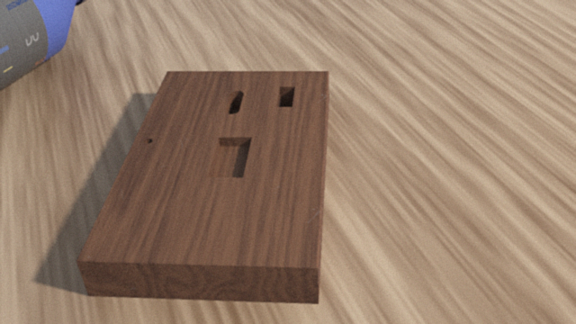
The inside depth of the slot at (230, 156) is 0.005 m.
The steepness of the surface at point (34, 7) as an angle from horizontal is 69°.
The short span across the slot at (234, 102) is 0.007 m.
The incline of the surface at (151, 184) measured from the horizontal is 0°.
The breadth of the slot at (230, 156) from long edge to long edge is 0.016 m.
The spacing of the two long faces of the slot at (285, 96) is 0.008 m.
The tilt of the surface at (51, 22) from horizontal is 90°.
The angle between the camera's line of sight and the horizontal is 37°.
